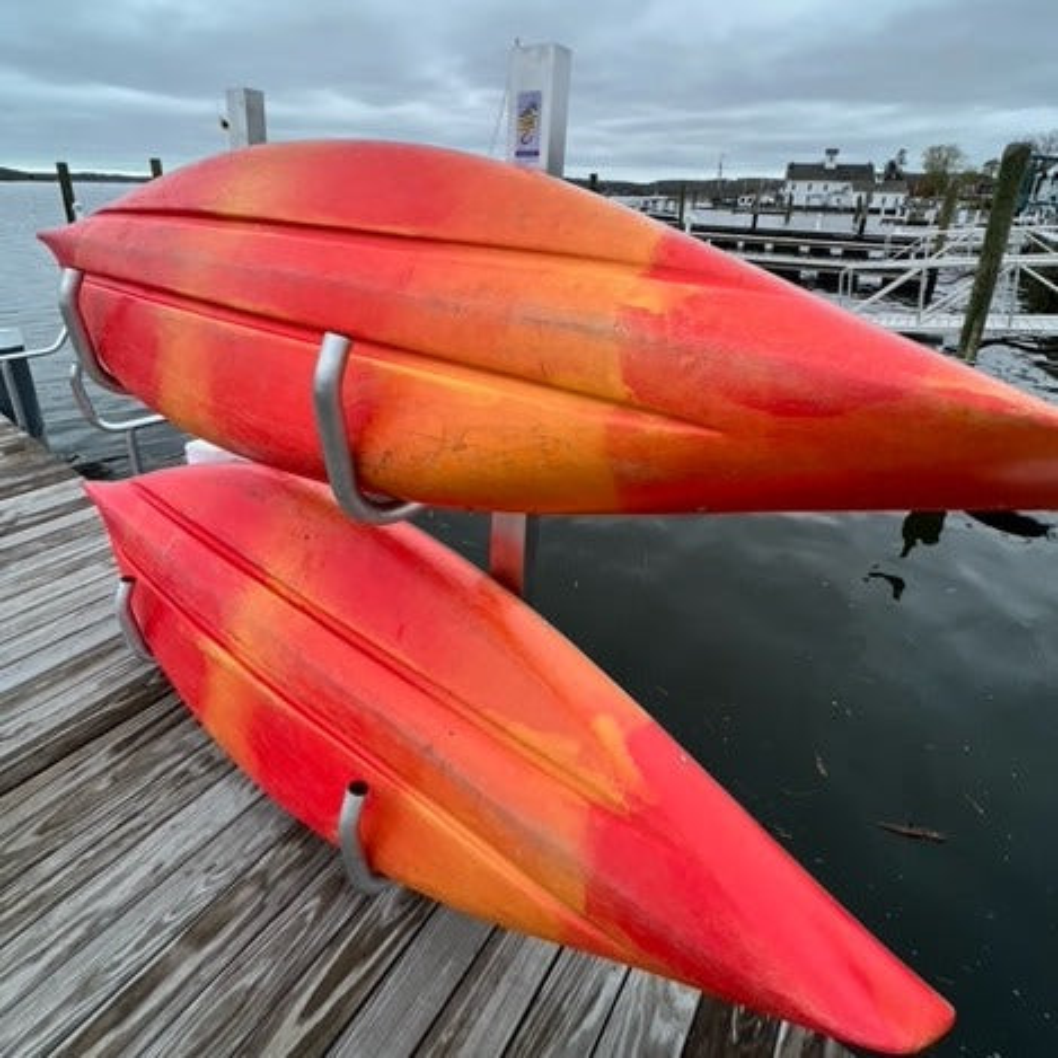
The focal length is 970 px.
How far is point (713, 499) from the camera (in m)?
1.98
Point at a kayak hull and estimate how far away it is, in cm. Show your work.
Pixel: (481, 750)
Endpoints: (89, 486), (928, 1041)
Apparent span = sqrt((928 - 89)**2 + (1041 - 486)**2) = 1006 px
Physical span ~ 255.1 cm
Depth = focal length * physical span / apparent span = 970 * 255.1 / 1006 = 246.0 cm
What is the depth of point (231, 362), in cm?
254.4
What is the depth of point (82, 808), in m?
3.06
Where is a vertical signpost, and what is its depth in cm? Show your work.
Pixel: (544, 156)
Endpoints: (513, 589), (540, 48)
Apparent span = sqrt((540 - 513)**2 + (589 - 48)**2) = 542 px
Physical span ~ 143.2 cm
Depth = focal length * physical span / apparent span = 970 * 143.2 / 542 = 256.3 cm
